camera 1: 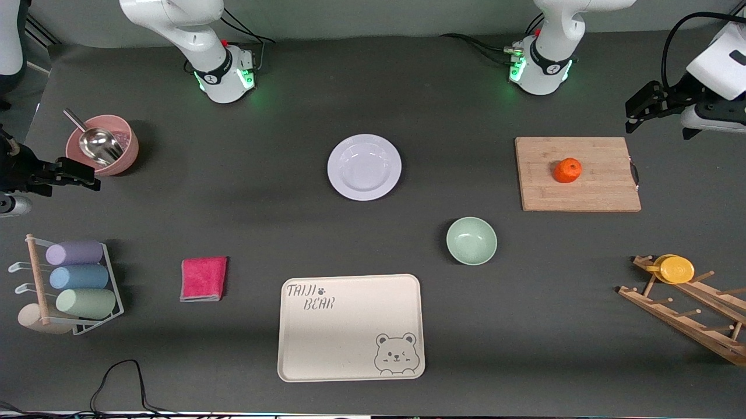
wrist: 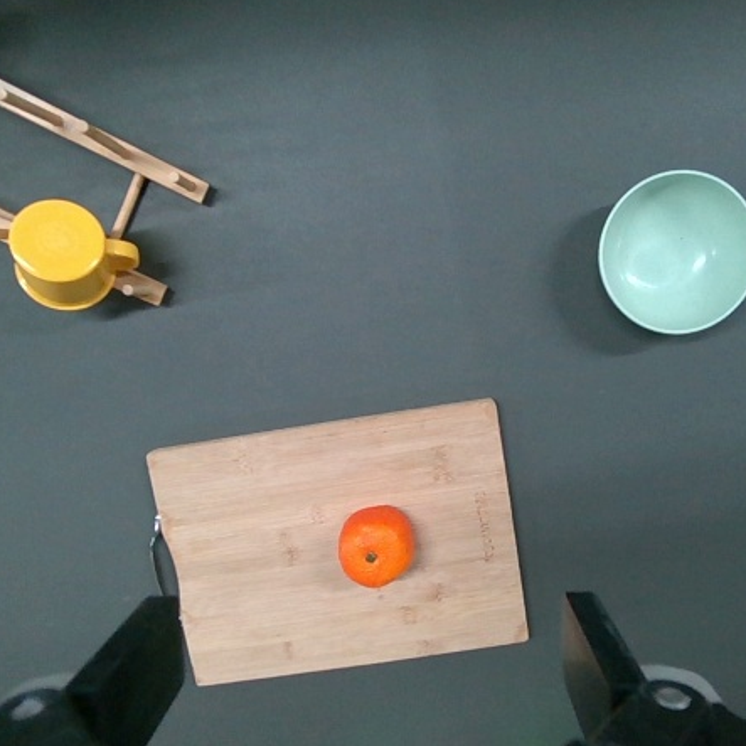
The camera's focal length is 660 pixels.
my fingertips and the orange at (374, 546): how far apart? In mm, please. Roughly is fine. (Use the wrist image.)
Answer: About 405 mm.
